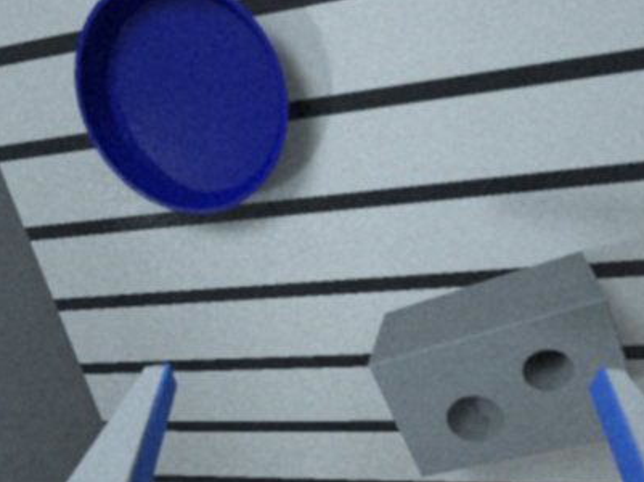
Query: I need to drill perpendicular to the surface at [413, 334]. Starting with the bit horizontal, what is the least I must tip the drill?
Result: Roughly 0 deg
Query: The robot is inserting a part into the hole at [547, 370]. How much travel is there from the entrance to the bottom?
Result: Roughly 0.020m
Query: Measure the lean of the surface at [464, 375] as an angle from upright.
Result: Roughly 90 deg
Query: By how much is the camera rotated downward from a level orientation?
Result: Roughly 66 deg
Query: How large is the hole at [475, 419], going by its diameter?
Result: Roughly 0.018m
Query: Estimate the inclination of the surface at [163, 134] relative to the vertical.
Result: Roughly 90 deg
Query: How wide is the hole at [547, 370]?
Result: Roughly 0.015m
